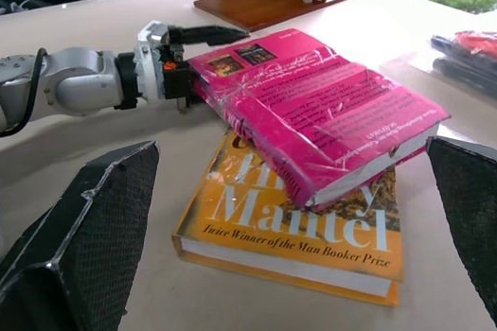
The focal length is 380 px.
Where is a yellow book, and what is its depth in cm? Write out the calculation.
Position in the image: (292, 236)
Endpoints: (196, 193), (401, 240)
Span in the image = sqrt((401 - 196)^2 + (240 - 193)^2) = 210 px
Physical span: about 15.1 cm
Depth = focal length * physical span / span in the image = 380 * 15.1 / 210 = 27.3 cm
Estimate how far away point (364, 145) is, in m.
0.293
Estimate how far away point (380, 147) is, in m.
0.292
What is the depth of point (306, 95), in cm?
34.7
